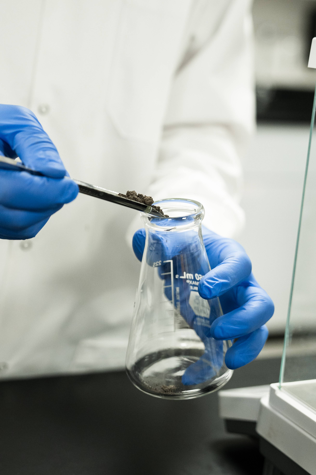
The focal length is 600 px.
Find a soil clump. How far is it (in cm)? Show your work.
Position in the image: (142, 200)
Edges: (119, 193), (168, 216)
Span in the image = sqrt((168 - 119)^2 + (216 - 193)^2) = 54 px
True span ≈ 4.0 cm
Depth = focal length * true span / span in the image = 600 * 4.0 / 54 = 44.4 cm
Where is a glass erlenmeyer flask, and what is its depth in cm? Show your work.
Position in the image: (176, 309)
Edges: (173, 200), (177, 398)
Span in the image = sqrt((177 - 173)^2 + (398 - 200)^2) = 198 px
True span ≈ 14.7 cm
Depth = focal length * true span / span in the image = 600 * 14.7 / 198 = 44.5 cm
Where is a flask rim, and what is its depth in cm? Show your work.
Position in the image: (167, 208)
Edges: (140, 215), (203, 209)
Span in the image = sqrt((203 - 140)^2 + (215 - 209)^2) = 63 px
True span ≈ 4.7 cm
Depth = focal length * true span / span in the image = 600 * 4.7 / 63 = 44.8 cm
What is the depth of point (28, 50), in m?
0.60
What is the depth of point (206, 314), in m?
0.45
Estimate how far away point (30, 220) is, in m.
0.46
